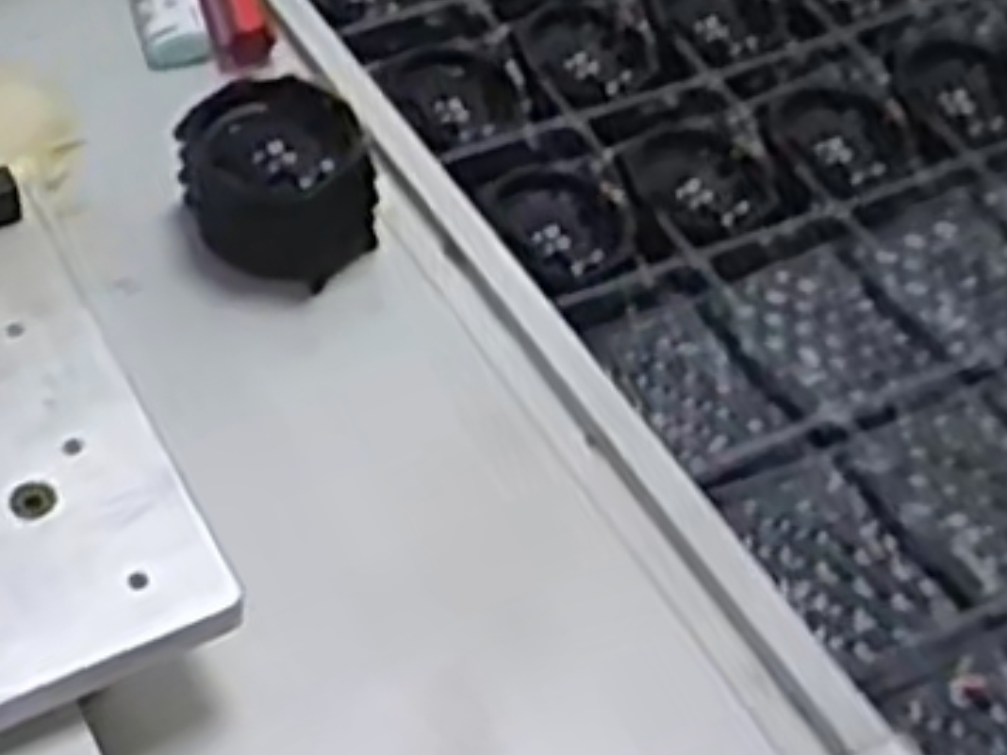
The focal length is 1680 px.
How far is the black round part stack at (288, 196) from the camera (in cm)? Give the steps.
Opposite edges: (287, 74), (287, 284)
Real size: about 6.0 cm
Size in the image = 284 - 74 = 210 px
Distance = focal length * real size / size in the image = 1680 * 6.0 / 210 = 48.0 cm
